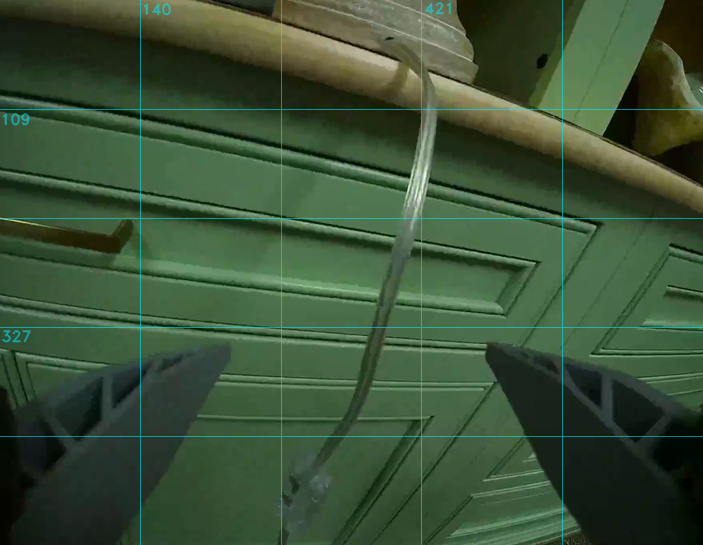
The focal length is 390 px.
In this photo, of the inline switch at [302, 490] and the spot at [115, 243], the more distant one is the inline switch at [302, 490].
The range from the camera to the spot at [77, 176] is 0.184 m.
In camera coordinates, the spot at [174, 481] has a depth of 0.375 m.
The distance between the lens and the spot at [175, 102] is 0.175 m.
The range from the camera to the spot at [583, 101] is 0.363 m.
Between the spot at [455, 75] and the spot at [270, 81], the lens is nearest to the spot at [270, 81].
